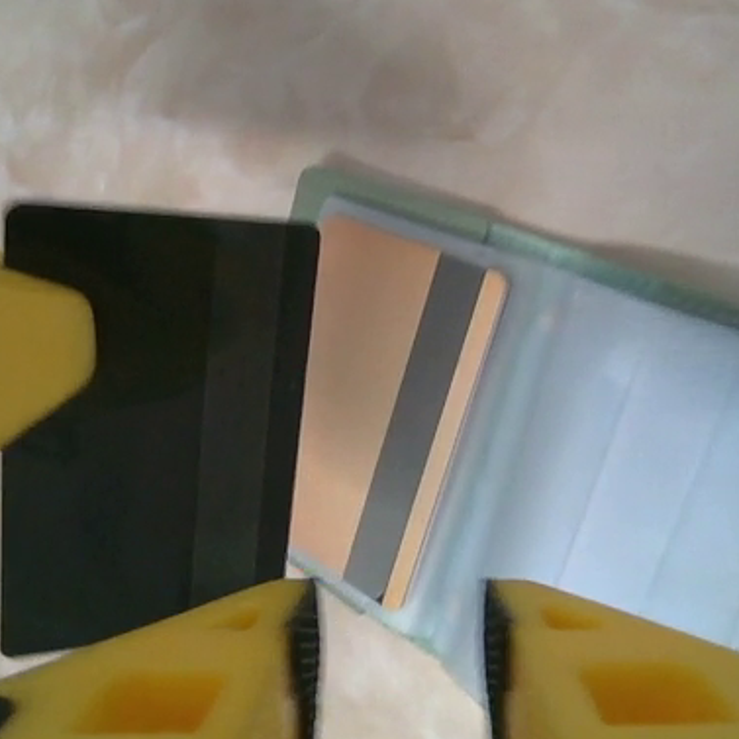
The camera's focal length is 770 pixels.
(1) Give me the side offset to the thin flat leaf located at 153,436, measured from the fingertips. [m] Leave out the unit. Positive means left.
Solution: 0.045
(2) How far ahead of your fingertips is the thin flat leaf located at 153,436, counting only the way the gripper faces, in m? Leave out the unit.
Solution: 0.048
